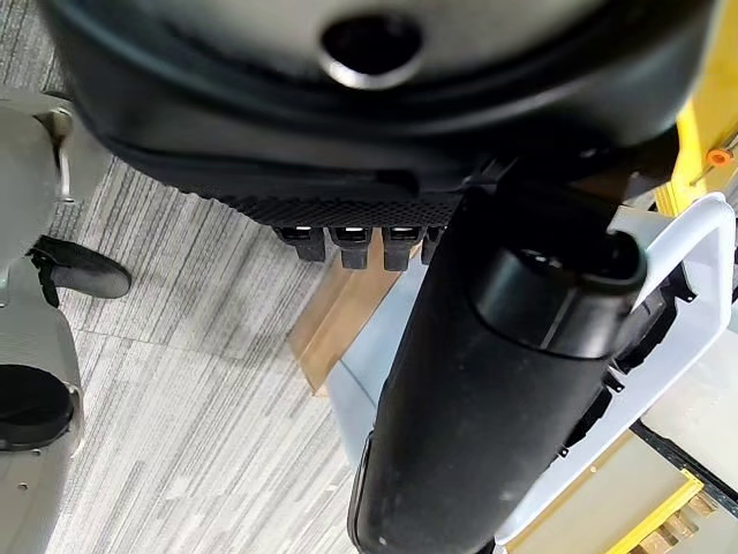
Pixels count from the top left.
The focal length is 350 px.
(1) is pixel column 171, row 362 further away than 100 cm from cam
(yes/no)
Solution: no
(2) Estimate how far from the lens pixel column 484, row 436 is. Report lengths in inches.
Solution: 2.4
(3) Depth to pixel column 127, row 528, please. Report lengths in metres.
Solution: 0.797
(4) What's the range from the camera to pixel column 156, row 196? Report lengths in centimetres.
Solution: 49.1
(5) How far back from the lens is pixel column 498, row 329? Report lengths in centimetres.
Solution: 5.2
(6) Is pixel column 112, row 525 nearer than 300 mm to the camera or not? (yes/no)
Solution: no
